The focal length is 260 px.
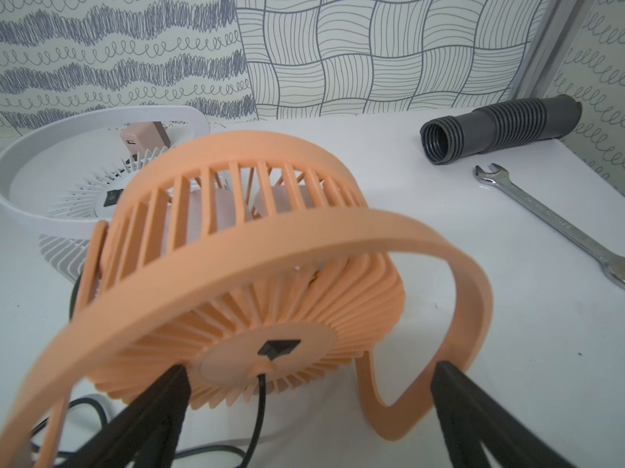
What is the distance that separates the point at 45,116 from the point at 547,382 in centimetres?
74.1

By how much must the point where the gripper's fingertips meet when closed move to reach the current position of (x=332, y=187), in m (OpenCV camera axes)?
(0.009, -0.066, 0.006)

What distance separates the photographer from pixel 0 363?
0.187m

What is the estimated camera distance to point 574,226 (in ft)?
0.776

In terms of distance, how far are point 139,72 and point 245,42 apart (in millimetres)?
183

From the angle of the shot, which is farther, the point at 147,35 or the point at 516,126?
the point at 147,35

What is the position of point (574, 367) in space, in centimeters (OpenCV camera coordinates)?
(16.3, 7.8, 16.7)

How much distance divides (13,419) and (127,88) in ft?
1.737

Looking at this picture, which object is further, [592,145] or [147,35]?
[147,35]

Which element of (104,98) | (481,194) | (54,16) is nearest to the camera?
(481,194)

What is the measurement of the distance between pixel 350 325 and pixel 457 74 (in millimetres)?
479

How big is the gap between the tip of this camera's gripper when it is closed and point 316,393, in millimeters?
82

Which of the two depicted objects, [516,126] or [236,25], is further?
[236,25]

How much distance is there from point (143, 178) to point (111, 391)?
7.1cm

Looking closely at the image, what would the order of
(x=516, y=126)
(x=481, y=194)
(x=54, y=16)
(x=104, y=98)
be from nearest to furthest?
(x=481, y=194)
(x=516, y=126)
(x=54, y=16)
(x=104, y=98)

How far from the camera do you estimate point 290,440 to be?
0.151 meters

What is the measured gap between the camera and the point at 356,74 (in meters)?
0.428

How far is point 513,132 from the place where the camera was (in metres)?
0.296

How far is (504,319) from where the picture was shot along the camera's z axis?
0.618 ft

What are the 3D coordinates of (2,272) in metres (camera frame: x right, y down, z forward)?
(-0.291, 0.033, 0.241)

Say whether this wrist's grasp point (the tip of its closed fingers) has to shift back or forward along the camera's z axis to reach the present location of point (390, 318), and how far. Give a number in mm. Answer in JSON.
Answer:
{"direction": "forward", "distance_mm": 23}

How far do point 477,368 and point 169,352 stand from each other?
7.03 inches

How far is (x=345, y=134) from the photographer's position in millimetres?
369

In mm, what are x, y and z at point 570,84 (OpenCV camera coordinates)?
(299, -162, 306)

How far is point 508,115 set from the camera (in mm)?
293

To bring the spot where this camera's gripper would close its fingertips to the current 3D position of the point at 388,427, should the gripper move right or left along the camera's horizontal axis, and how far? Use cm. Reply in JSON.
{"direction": "right", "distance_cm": 4.2}

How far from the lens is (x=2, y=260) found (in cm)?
25.1
